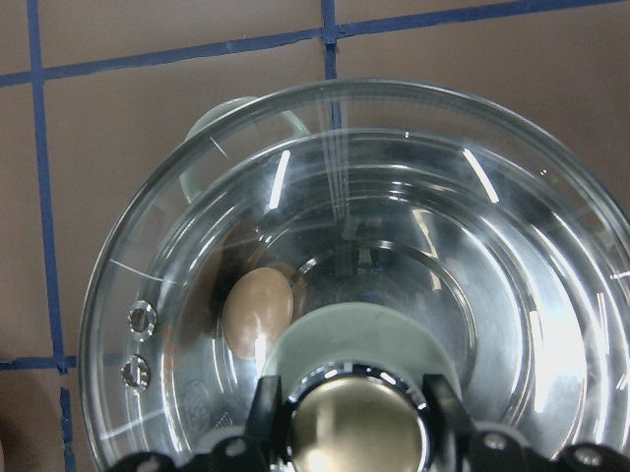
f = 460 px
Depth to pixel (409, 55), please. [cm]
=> 33.8 cm
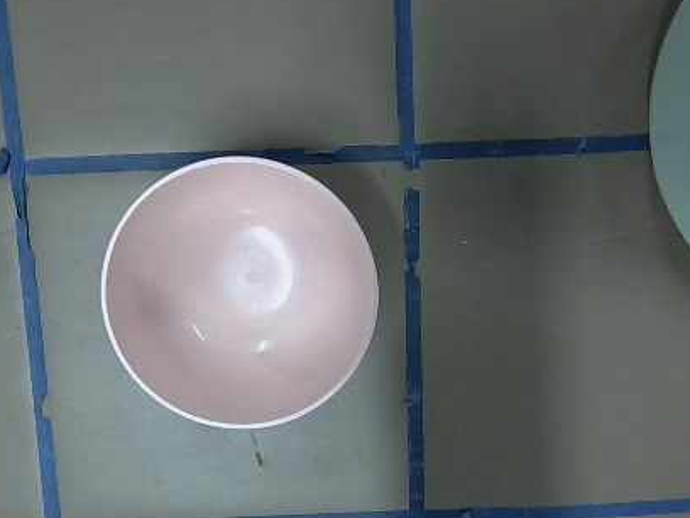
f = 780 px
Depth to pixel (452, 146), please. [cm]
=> 48.2 cm
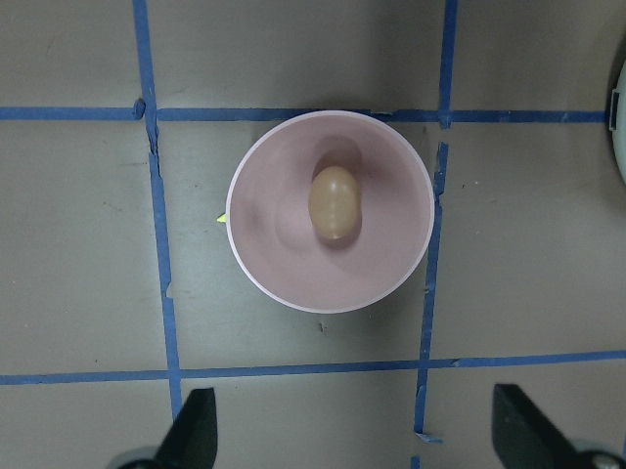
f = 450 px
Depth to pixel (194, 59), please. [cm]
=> 35.1 cm
